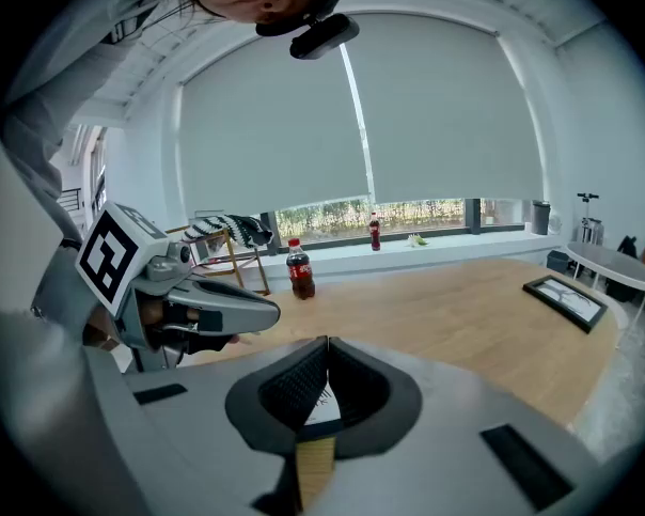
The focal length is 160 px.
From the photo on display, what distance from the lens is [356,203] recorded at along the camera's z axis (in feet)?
4.068

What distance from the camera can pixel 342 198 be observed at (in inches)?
43.43

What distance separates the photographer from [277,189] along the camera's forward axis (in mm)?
1165

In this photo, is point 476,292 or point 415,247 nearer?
point 476,292

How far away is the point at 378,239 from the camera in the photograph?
3.306ft

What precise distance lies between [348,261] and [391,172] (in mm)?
684

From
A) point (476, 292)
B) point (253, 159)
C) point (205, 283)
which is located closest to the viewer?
point (205, 283)

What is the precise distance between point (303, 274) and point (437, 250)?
90.3cm

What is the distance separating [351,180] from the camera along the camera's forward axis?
1.050 metres

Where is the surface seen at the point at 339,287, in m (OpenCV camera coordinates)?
(0.048, 0.087, 0.461)

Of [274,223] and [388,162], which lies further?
[274,223]

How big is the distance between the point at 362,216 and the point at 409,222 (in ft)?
1.319

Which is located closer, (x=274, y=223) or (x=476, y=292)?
(x=476, y=292)

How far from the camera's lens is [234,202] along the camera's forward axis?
126.2 centimetres

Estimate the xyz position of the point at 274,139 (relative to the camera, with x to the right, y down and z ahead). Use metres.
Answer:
(-0.369, -0.904, 1.048)

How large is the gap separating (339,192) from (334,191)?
0.031m

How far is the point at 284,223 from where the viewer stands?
1411 mm

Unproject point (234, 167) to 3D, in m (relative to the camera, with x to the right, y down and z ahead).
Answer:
(-0.749, -0.764, 1.168)

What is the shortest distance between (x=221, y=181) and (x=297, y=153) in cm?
73.4

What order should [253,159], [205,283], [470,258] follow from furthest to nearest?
1. [253,159]
2. [470,258]
3. [205,283]

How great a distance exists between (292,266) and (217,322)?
27.8 cm

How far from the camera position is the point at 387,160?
96.4 cm

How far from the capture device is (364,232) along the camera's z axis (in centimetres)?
130.4
